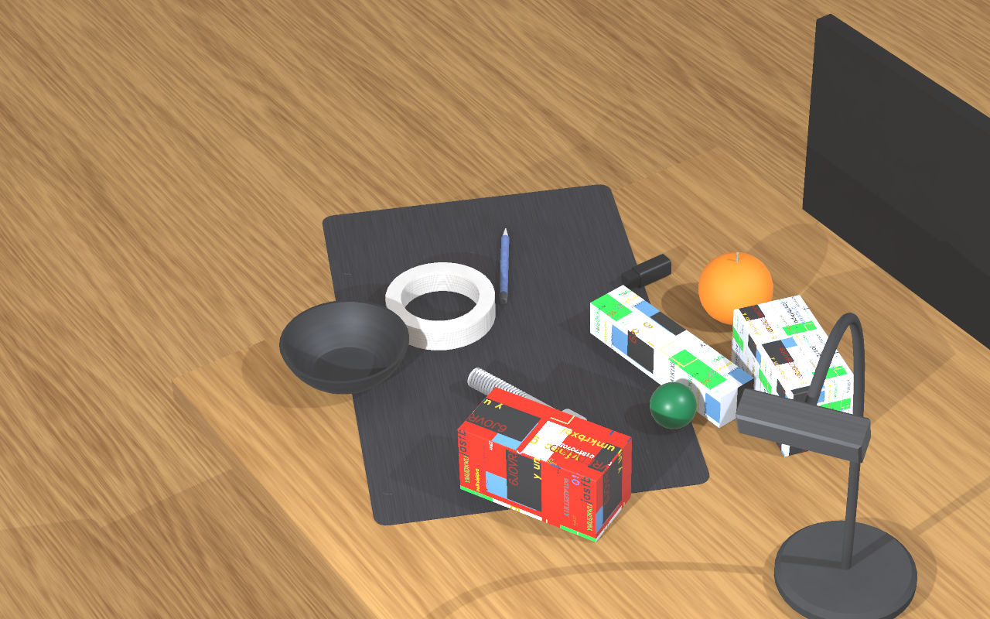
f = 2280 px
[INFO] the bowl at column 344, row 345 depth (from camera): 2.17 meters
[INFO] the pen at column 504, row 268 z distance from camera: 2.26 meters
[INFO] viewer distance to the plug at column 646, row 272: 2.23 meters
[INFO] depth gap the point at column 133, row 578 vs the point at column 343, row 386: 1.16 meters
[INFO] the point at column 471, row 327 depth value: 2.17 meters
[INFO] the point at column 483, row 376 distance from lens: 2.10 meters
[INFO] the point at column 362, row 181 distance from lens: 3.98 meters
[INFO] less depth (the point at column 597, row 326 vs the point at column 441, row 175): the point at column 597, row 326
